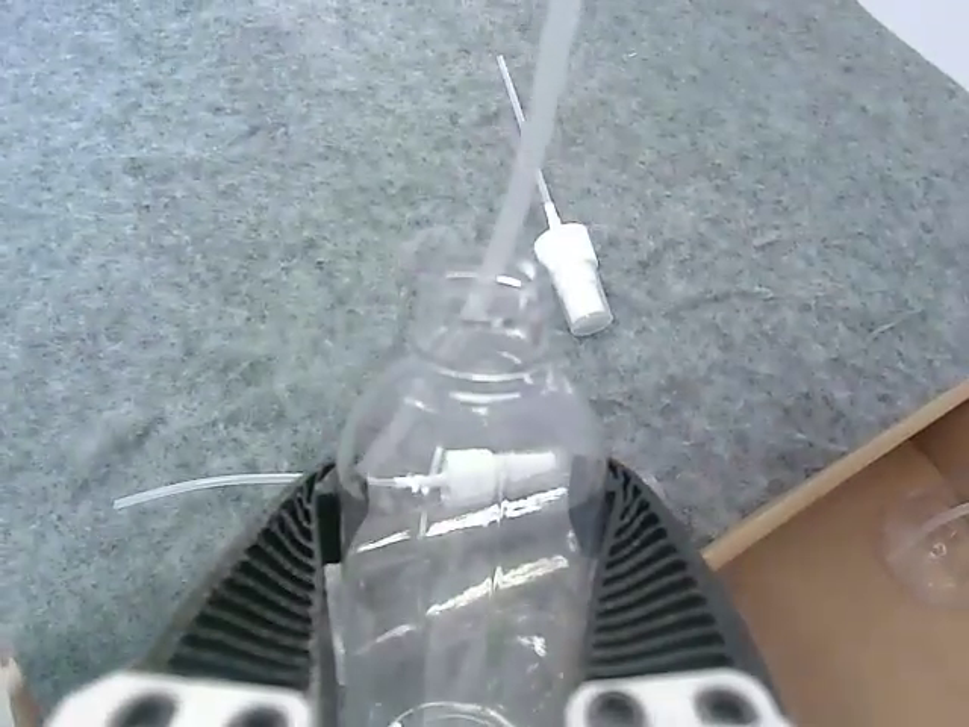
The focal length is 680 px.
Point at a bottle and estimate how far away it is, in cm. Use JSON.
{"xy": [459, 518], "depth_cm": 12.7}
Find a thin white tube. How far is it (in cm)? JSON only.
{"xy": [173, 491], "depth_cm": 23.1}
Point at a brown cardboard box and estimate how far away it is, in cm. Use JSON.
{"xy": [859, 655], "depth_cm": 23.4}
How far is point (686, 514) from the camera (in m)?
0.247
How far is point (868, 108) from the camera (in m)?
0.361
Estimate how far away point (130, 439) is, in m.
0.238
